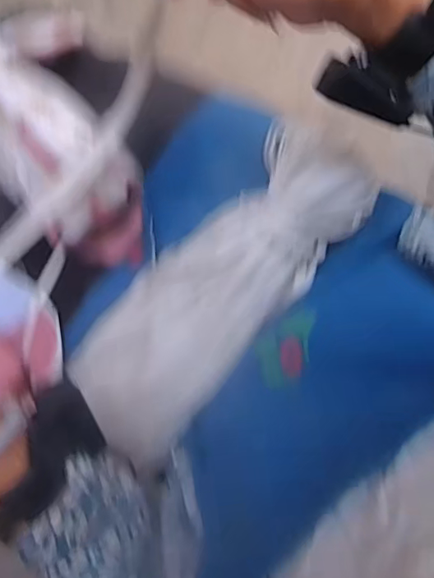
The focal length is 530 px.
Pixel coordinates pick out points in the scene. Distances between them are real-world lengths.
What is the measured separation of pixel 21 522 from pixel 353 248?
329 millimetres

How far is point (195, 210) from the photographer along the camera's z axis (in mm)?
532

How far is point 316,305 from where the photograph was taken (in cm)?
38.9

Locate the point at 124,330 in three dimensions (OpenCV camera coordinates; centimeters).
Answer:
(-8.8, 3.9, 50.7)

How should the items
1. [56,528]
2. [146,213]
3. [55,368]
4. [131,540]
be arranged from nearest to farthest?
1. [56,528]
2. [131,540]
3. [55,368]
4. [146,213]

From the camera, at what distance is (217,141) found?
53.0cm

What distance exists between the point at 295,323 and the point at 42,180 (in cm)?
27.8

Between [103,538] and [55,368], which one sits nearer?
[103,538]

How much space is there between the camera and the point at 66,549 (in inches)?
14.48

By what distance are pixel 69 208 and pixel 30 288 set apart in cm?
8.6

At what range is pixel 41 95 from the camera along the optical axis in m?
0.50

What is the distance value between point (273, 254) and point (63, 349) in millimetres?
216

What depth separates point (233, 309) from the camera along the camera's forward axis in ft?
1.54

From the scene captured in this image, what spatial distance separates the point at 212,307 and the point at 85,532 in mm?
200

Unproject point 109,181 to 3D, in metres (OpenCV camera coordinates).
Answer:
(-0.102, -0.104, 0.502)

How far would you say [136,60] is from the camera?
422mm

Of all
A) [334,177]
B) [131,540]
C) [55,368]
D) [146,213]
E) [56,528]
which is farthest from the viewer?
[146,213]

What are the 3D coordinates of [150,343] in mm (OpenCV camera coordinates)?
(-61, 50, 496)

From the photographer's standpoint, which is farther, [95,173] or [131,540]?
[95,173]

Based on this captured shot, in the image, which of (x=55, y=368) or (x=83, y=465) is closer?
(x=83, y=465)

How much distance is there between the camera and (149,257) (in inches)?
21.54

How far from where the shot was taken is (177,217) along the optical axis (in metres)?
0.54

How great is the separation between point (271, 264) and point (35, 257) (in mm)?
226
